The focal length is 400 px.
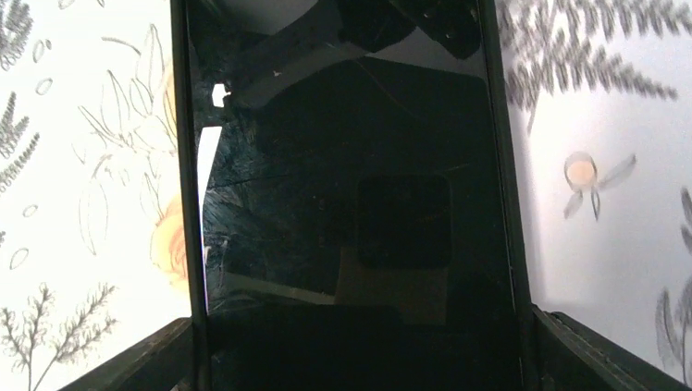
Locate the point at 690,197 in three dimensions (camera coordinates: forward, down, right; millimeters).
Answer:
(93, 0, 85)

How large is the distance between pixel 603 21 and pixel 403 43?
2.02 inches

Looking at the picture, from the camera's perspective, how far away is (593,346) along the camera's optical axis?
0.237 feet

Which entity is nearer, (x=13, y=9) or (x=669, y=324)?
(x=669, y=324)

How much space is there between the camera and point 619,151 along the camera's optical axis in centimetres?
9.6

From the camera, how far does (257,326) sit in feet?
0.333

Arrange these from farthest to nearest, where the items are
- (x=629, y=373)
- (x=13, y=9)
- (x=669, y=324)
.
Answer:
(x=13, y=9) > (x=669, y=324) > (x=629, y=373)

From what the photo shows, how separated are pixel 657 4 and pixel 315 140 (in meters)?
0.094

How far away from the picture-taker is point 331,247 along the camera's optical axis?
101mm

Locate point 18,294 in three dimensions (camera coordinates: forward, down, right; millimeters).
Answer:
(110, 27, -89)

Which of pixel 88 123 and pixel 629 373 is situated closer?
pixel 629 373

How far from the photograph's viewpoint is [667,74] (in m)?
0.095

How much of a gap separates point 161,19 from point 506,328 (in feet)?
0.399

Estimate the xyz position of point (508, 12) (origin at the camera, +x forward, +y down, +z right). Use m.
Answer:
(0.101, -0.047, 0.042)

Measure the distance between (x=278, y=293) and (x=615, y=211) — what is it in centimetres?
8.7

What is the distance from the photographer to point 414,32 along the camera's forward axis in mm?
101

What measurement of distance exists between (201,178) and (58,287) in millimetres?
49

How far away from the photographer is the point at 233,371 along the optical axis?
101 millimetres

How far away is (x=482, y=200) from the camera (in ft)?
0.319

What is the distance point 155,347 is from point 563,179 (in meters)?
0.099

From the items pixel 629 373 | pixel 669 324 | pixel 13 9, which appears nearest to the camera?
pixel 629 373

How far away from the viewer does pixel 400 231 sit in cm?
9.9

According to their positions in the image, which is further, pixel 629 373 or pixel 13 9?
pixel 13 9
